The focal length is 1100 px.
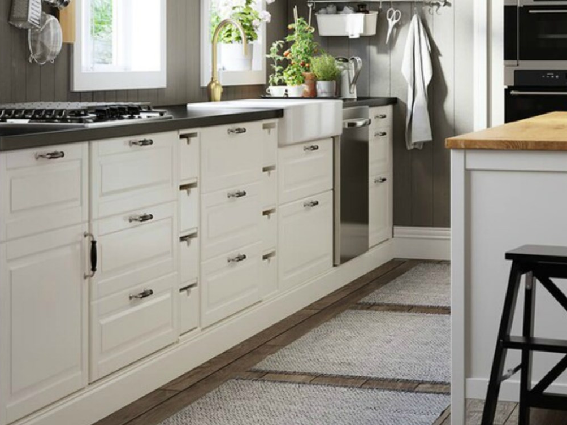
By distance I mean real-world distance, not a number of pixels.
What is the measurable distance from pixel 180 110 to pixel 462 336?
178 cm

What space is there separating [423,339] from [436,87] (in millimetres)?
2336

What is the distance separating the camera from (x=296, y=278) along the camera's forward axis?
5121 mm

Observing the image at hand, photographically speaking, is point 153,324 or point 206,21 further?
point 206,21

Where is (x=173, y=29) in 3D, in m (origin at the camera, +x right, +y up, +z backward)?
(-0.52, 0.87, -5.19)

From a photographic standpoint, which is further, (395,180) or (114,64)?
(395,180)

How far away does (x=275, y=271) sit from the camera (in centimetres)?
486

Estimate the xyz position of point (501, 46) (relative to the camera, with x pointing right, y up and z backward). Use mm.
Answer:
(1270, 969, -6377)

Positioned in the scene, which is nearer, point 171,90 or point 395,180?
point 171,90

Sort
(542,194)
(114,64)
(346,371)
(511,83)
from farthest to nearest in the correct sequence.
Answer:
1. (511,83)
2. (114,64)
3. (346,371)
4. (542,194)

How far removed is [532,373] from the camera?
3371 mm

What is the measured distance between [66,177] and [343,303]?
247 cm

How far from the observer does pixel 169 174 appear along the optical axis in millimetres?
3802

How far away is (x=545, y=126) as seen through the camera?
380 cm

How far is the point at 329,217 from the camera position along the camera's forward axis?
558 centimetres

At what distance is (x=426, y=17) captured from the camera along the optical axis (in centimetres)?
649

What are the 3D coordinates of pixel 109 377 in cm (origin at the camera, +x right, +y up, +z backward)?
(-55, -52, -348)

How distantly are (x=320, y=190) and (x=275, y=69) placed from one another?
4.31 ft

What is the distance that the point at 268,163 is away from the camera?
4726 millimetres

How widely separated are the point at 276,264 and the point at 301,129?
0.65 meters

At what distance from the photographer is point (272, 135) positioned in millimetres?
4754

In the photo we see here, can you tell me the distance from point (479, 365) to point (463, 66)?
3.37 meters

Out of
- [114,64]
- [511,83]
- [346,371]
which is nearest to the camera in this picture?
[346,371]
